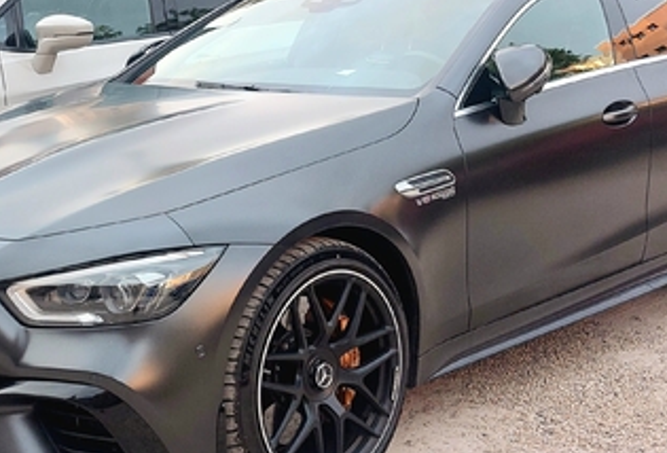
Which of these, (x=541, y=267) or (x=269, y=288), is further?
(x=541, y=267)

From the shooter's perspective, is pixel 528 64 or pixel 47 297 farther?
pixel 528 64

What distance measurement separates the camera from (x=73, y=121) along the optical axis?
4149 millimetres

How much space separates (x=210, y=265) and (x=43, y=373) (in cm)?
51

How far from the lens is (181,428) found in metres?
3.22

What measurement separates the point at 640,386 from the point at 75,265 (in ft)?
7.69

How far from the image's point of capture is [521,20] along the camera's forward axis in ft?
14.7

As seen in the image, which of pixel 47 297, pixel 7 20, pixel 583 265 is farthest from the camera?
pixel 7 20

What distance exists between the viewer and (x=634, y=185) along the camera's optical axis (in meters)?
4.76

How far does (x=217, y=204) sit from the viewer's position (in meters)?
3.41

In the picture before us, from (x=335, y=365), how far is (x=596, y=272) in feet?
4.59

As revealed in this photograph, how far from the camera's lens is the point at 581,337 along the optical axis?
5.22m

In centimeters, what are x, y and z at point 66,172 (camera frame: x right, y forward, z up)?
(-77, 359, 16)

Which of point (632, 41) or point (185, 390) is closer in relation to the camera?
point (185, 390)

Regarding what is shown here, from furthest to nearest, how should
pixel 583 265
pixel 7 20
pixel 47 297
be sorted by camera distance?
pixel 7 20
pixel 583 265
pixel 47 297

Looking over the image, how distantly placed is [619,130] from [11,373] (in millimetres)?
2516

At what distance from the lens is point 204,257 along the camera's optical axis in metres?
3.29

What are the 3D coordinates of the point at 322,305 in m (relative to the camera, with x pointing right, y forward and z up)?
(-0.03, 3.62, -0.23)

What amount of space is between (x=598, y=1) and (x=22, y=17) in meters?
2.89

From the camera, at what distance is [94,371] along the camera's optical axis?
3116 millimetres

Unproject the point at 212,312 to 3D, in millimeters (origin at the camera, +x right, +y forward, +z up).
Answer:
(-313, 3251, -222)

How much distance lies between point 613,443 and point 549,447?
0.21 meters

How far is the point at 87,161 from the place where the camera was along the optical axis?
12.0 ft
